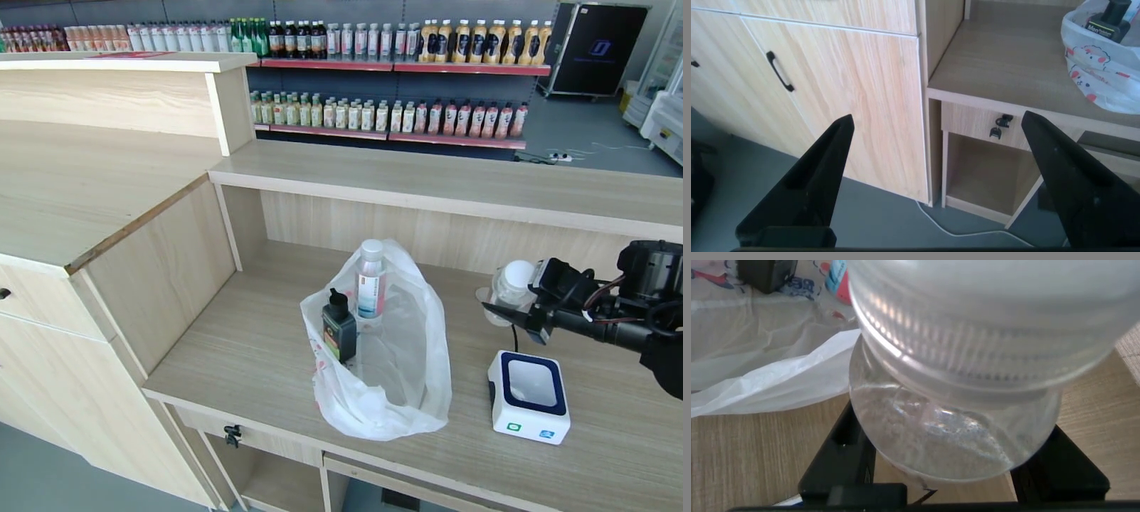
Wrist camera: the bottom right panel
1. Report the depth value at the spot at <749, 312>. Use mm.
~247 mm
2. Measure how far the spot at <1075, 396> and the spot at <769, 396> are from each other. Use mm.
~366 mm
3. The spot at <749, 312> and the spot at <1092, 388>: distance? Use mm.
~424 mm
